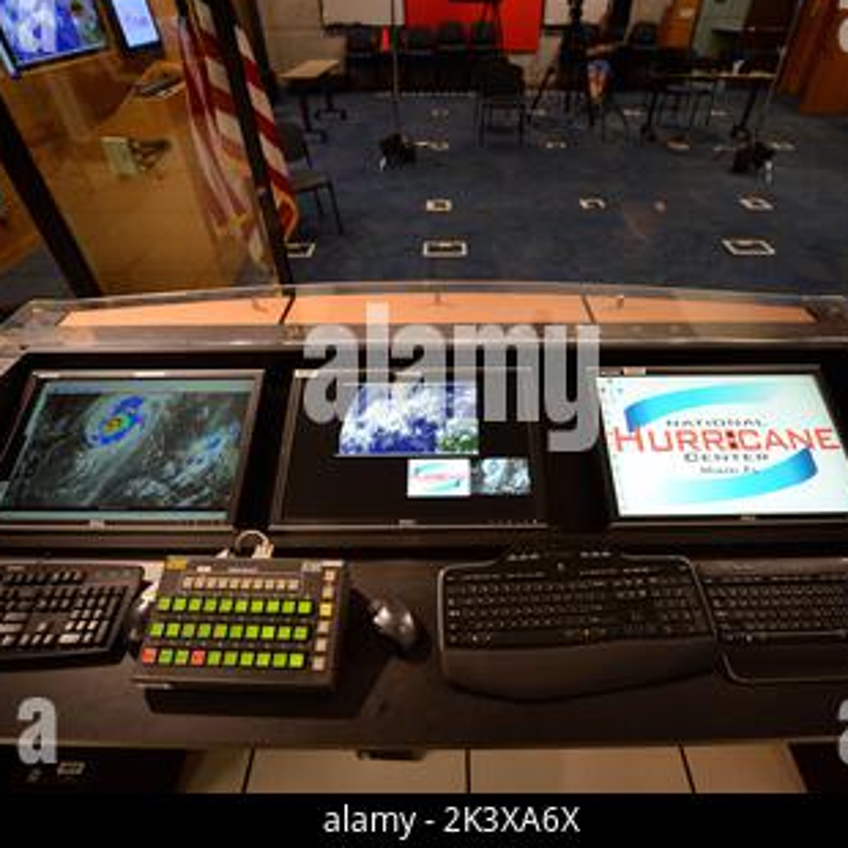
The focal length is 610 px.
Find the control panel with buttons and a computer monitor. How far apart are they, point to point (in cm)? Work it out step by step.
Control panel with buttons: pixel (244, 625), depth: about 84.0 cm
Computer monitor: pixel (124, 449), depth: about 101.7 cm
Gap across the image: about 34.5 cm
Depth gap = 101.7 - 84.0 = 17.7 cm
Distance = sqrt(gap across the image^2 + depth gap^2) = sqrt(34.5^2 + 17.7^2) = 38.8 cm
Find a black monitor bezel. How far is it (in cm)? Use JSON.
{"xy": [118, 523], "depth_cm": 98.2}
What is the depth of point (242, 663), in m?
0.813
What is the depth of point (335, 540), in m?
0.977
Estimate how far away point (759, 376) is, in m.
1.060
